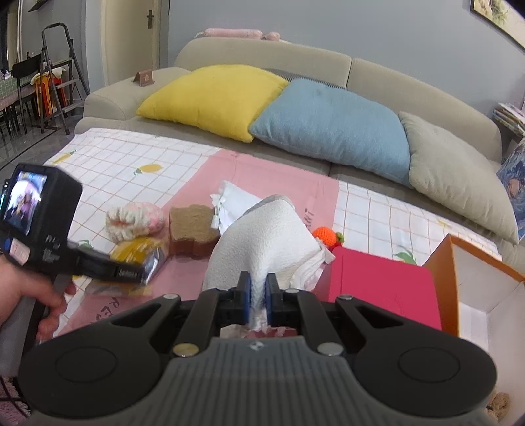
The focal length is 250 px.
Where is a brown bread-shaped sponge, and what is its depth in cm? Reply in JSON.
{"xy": [192, 229], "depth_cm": 32.2}
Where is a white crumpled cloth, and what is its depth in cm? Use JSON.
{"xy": [236, 203], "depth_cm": 29.3}
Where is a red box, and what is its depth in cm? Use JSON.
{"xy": [384, 285], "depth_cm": 19.4}
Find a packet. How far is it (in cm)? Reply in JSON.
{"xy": [141, 254], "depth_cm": 28.6}
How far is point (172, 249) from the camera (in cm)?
32.4
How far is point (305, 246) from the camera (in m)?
0.168
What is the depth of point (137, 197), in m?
0.425
